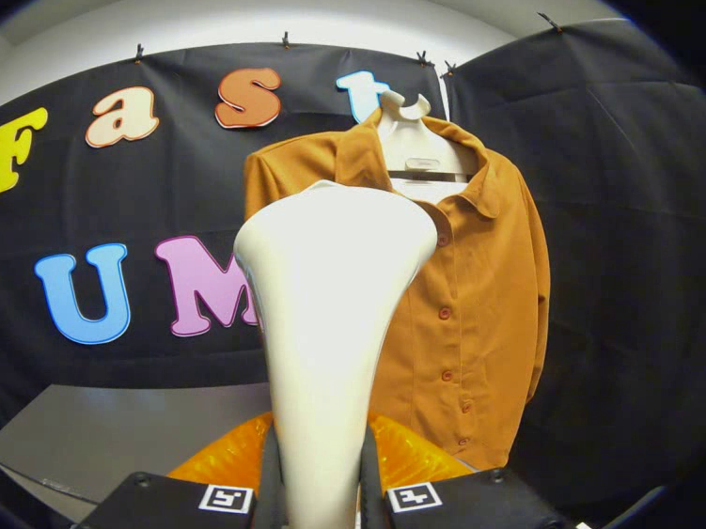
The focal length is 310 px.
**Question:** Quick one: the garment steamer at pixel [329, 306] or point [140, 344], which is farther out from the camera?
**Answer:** point [140, 344]

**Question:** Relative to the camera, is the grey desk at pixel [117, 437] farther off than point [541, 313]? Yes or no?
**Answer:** no

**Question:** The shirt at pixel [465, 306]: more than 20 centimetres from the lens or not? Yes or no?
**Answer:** yes

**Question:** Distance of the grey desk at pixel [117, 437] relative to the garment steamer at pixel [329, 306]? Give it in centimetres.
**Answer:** 46 centimetres

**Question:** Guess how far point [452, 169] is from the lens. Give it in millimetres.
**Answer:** 370 millimetres

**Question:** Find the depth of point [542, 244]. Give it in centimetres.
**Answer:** 42 centimetres

